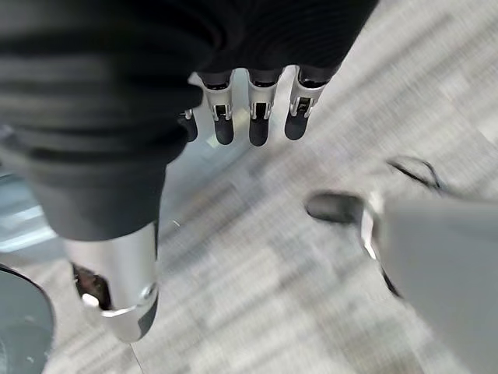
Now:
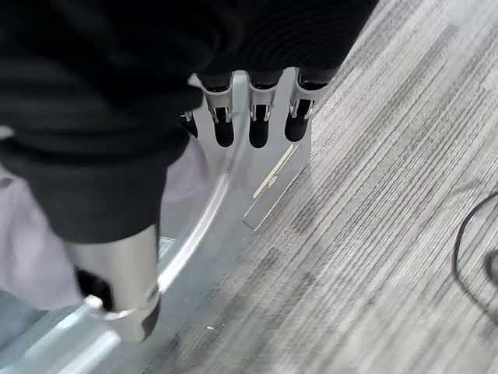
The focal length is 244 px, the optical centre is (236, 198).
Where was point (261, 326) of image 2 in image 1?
[210, 218]
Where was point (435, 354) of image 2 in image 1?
[306, 259]
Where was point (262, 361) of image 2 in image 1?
[206, 237]
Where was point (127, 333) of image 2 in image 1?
on the gripper
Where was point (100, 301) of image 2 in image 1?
on the gripper
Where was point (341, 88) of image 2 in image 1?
hidden
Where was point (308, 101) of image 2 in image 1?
on the gripper
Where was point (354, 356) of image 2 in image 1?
[259, 248]
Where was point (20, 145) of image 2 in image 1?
on the gripper
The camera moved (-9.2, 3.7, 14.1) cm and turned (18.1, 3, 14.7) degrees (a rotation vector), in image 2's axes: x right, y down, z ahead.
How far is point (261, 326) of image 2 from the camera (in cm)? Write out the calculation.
In image 1: (210, 218)
Lens distortion: small
With the camera's turn undone = (210, 218) rotated by (-18.1, -3, -14.7) degrees = (211, 309)
Disparity in x = 211 - 261 = -50 px
Pixels from centre = 211 - 236 = -25 px
Depth = (focal length · move right - pixels from centre · move ahead) / disparity = (244 · (-9.2) - (-25) · 14.1) / (-50) = (-2244.8 - (-352.5)) / (-50) = -1892.3 / (-50) = 37.8 cm
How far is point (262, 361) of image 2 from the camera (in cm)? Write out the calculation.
In image 1: (206, 237)
Lens distortion: small
With the camera's turn undone = (206, 237) rotated by (-18.1, -3, -14.7) degrees = (212, 332)
Disparity in x = 212 - 262 = -50 px
Pixels from centre = 212 - 236 = -24 px
Depth = (focal length · move right - pixels from centre · move ahead) / disparity = (244 · (-9.2) - (-24) · 14.1) / (-50) = (-2244.8 - (-338.4)) / (-50) = -1906.4 / (-50) = 38.1 cm
